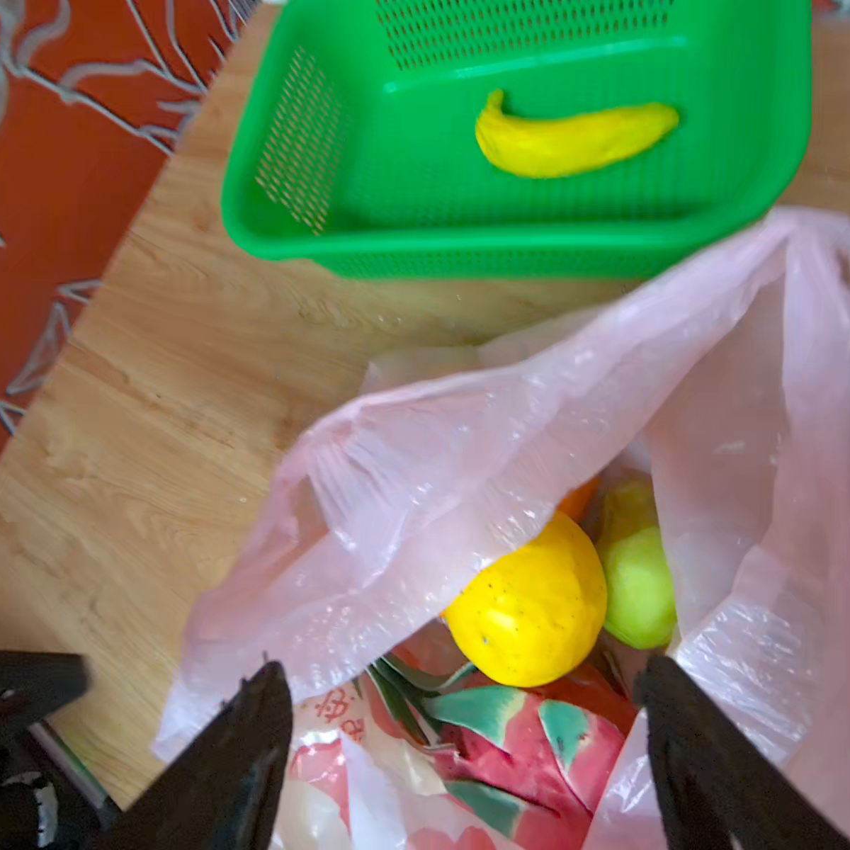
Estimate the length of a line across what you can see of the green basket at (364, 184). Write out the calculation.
Physical size ≈ 37.3 cm
Edge pixels: (236, 139), (807, 139)
Size in the image = 807 - 236 = 571 px
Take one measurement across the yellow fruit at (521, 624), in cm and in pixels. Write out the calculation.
Physical size ≈ 7.1 cm
Edge pixels: (473, 661), (600, 565)
Size in the image = sqrt((600 - 473)^2 + (661 - 565)^2) = 159 px
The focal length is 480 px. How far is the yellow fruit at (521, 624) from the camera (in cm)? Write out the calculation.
Depth = focal length * physical size / size in the image = 480 * 7.1 / 159 = 21.4 cm
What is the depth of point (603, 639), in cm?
28.5
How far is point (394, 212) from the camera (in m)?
0.420
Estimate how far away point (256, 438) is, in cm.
40.5
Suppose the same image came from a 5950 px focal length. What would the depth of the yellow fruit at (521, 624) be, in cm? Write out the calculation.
Depth = focal length * physical size / size in the image = 5950 * 7.1 / 159 = 265.7 cm
